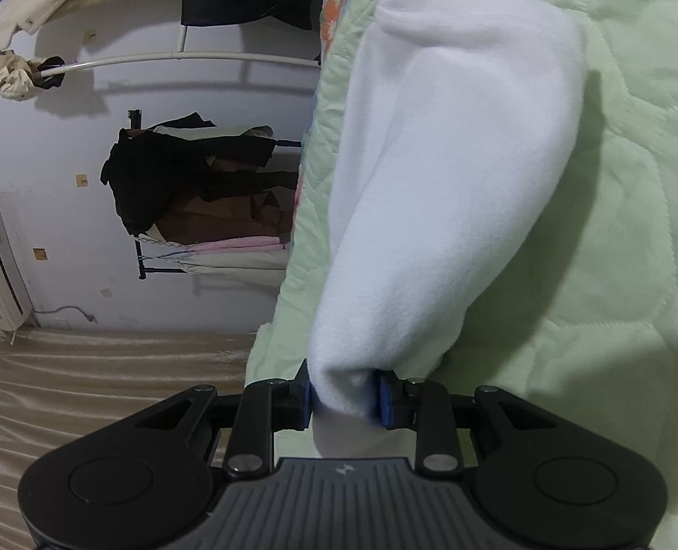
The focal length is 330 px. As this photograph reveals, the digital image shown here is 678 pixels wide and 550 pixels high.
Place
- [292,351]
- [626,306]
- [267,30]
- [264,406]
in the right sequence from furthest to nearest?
[267,30]
[292,351]
[626,306]
[264,406]

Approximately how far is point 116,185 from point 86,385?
1.058 meters

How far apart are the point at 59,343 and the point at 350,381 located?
1.997 metres

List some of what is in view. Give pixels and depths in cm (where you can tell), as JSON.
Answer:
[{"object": "tan floor", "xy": [110, 372], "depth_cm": 131.4}, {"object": "white rail", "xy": [190, 55], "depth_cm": 74.8}, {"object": "pale green quilted bed cover", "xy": [608, 230], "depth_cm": 10.7}, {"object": "large white fleece garment", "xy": [443, 194]}]

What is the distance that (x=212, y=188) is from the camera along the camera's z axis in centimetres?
94.5

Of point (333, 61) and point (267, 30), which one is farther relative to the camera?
point (267, 30)

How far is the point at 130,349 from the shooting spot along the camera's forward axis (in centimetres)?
144.7

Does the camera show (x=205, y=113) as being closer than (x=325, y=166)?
No

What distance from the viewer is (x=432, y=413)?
0.074m

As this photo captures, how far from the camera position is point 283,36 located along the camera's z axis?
0.923m

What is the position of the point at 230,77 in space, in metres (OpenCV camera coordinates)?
(-0.398, -0.731, 1.013)

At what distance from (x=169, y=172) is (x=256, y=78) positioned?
500 millimetres

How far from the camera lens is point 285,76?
1066 mm

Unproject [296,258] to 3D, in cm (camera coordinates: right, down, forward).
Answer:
(-6.5, -2.5, 50.5)

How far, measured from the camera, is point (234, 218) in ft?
3.367

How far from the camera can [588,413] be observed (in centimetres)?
11.3

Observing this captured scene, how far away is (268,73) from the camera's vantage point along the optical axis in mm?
1041

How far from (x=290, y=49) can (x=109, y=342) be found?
64.25 inches
